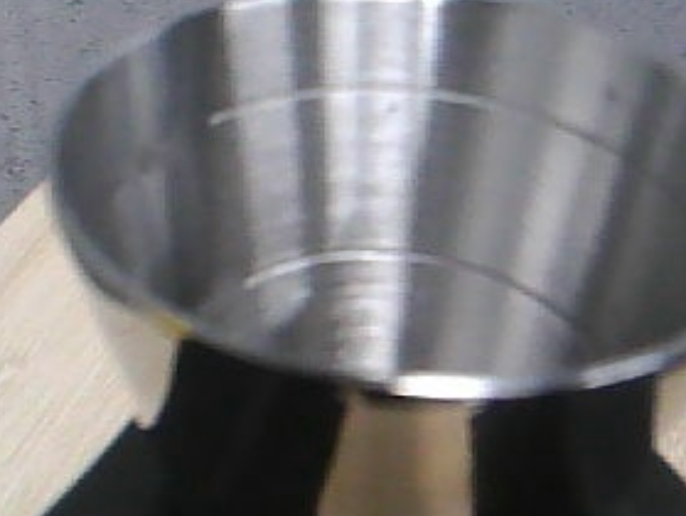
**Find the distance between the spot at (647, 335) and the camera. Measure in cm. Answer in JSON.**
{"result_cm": 9.3}

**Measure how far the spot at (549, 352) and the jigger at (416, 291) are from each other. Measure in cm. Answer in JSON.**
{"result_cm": 1.2}

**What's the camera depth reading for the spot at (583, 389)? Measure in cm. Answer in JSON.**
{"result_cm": 6.8}

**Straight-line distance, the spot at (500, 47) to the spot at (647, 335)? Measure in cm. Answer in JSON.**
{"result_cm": 2.5}

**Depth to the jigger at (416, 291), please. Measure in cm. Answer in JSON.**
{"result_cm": 10.2}

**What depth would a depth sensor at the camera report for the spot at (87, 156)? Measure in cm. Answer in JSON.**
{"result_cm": 7.8}

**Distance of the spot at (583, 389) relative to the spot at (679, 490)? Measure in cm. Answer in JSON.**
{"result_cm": 2.6}

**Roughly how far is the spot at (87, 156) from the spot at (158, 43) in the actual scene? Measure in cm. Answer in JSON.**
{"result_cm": 1.1}

